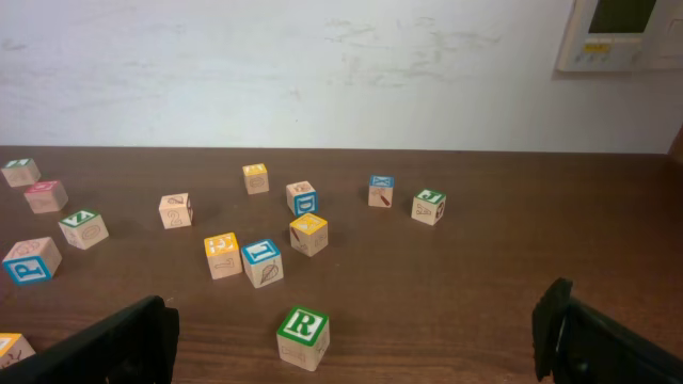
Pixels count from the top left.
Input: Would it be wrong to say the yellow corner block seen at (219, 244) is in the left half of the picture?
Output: no
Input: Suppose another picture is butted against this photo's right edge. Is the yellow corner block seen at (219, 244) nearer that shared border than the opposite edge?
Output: no
